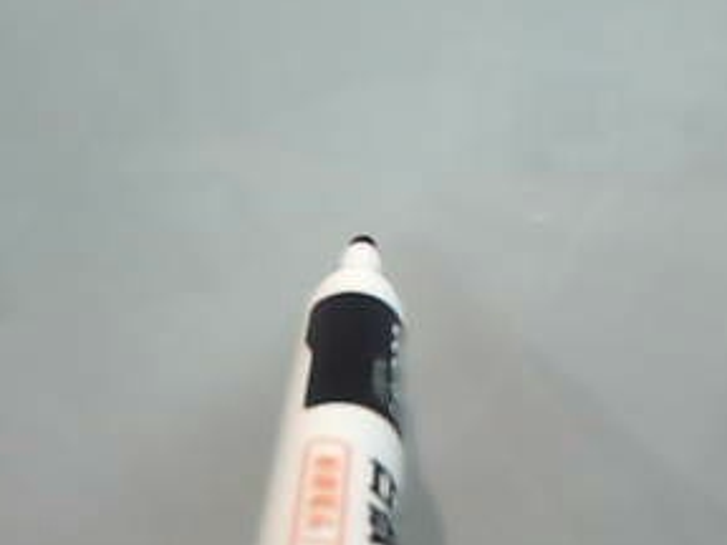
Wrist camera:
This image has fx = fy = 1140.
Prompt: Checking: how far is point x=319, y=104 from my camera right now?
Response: approx. 0.221m

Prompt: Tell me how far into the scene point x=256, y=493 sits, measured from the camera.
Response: approx. 0.277m

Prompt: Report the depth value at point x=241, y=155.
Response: approx. 0.241m

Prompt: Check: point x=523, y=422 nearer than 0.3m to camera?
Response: yes

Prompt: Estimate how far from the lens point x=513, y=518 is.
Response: approx. 0.219m

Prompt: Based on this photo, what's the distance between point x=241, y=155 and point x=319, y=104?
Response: approx. 0.028m

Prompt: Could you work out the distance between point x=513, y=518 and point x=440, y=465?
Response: approx. 0.018m

